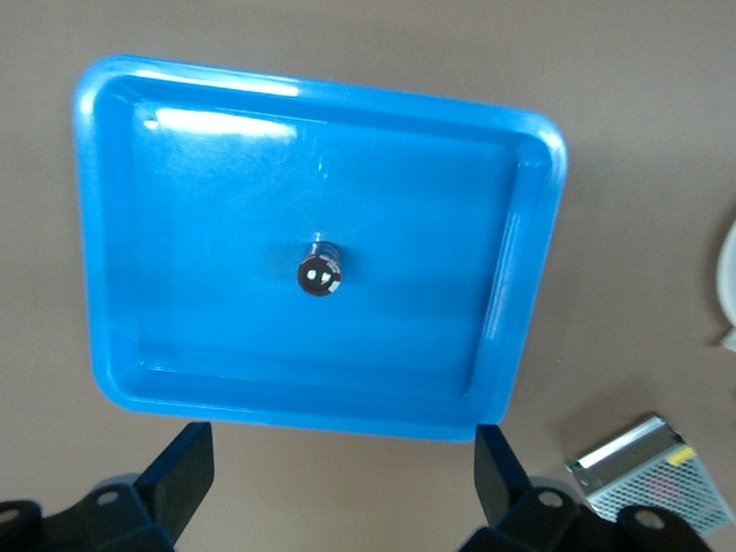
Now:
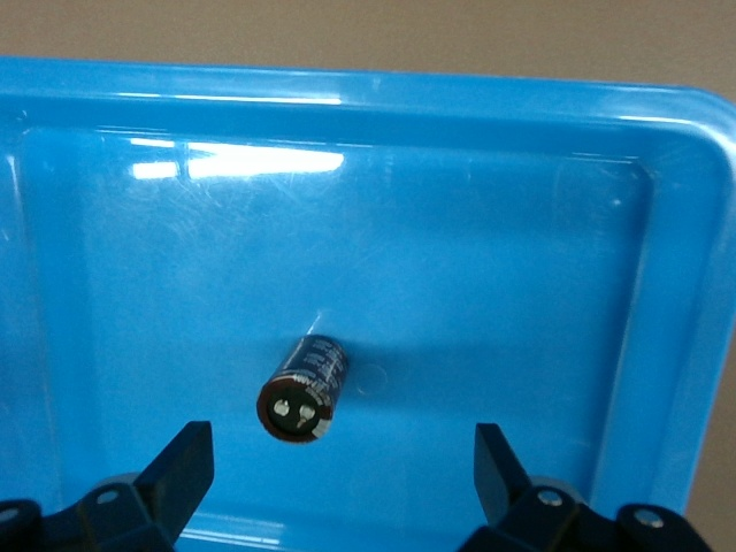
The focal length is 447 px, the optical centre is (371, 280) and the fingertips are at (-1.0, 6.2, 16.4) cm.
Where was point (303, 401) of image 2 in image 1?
[324, 271]
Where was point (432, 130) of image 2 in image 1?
[401, 122]
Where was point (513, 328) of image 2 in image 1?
[440, 240]
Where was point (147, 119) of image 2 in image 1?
[227, 100]
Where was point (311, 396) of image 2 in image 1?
[329, 267]
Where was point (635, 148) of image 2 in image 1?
[510, 141]
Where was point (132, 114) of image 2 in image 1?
[218, 97]
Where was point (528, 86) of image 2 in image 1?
[454, 104]
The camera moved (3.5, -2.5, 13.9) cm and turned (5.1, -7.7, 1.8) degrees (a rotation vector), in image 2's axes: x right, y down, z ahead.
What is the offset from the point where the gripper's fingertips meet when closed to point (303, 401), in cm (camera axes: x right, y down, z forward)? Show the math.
In image 1: (324, 271)
Lens distortion: small
With the camera's turn undone = (324, 271) rotated by (-5.1, 7.7, -1.8) degrees = (385, 311)
Shift in y = 311 - 401 = -90 px
Pixels from centre = 311 - 280 = 31 px
Depth = (focal length * move down - pixels from centre * move ahead) / shift = (447 * (-2.5) - 31 * 13.9) / (-90) = (-1117.5 - 430.9) / (-90) = -1548.4 / (-90) = 17.2 cm
Right of the camera = (x - centre x) * depth / focal length = (303 - 371) * 17.2 / 447 = -2.6 cm
Down from the camera = (y - centre y) * depth / focal length = (401 - 280) * 17.2 / 447 = 4.7 cm
From the fingertips = (right, down, depth) - fingertips = (-2.6, 4.7, 17.2) - (-1.0, 6.2, 16.4) = (-1.6, -1.5, 0.8) cm
Would the fingertips close on that exact spot? maybe
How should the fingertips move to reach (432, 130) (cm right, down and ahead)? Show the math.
In image 1: (401, 122)
Lens distortion: small
With the camera's turn undone = (401, 122) rotated by (-5.1, 7.7, -1.8) degrees = (456, 161)
Shift in y = 161 - 130 = 31 px
Pixels from centre = 161 - 280 = -119 px
Depth = (focal length * move down - pixels from centre * move ahead) / shift = (447 * (-2.5) - (-119) * 13.9) / 31 = (-1117.5 - (-1654.1)) / 31 = 536.6 / 31 = 17.3 cm
Right of the camera = (x - centre x) * depth / focal length = (432 - 371) * 17.3 / 447 = 2.4 cm
Down from the camera = (y - centre y) * depth / focal length = (130 - 280) * 17.3 / 447 = -5.8 cm
From the fingertips = (right, down, depth) - fingertips = (2.4, -5.8, 17.3) - (-1.0, 6.2, 16.4) = (3.4, -12.0, 0.9) cm
Would the fingertips close on that exact spot? no
